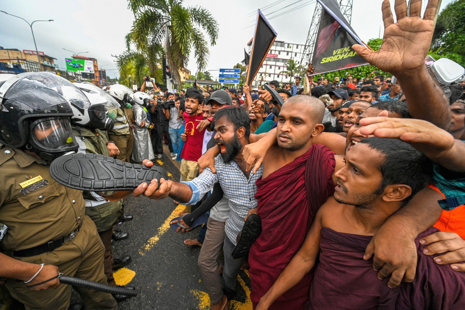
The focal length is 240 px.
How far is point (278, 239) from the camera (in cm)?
77.8
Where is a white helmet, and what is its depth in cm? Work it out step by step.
Pixel: (95, 109)
Edges: (88, 83), (100, 128)
Size in pixels = √((100 - 88)² + (128 - 83)²) = 47 px
Actual size ≈ 25.7 cm
Depth = focal length × actual size / size in pixels = 240 × 25.7 / 47 = 131.2 cm
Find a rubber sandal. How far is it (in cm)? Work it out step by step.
Pixel: (102, 173)
Edges: (49, 169), (167, 176)
Size in pixels = √((167 - 49)² + (176 - 169)²) = 118 px
Actual size ≈ 29.3 cm
Depth = focal length × actual size / size in pixels = 240 × 29.3 / 118 = 59.6 cm
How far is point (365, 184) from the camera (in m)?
0.593
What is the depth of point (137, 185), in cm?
63.1
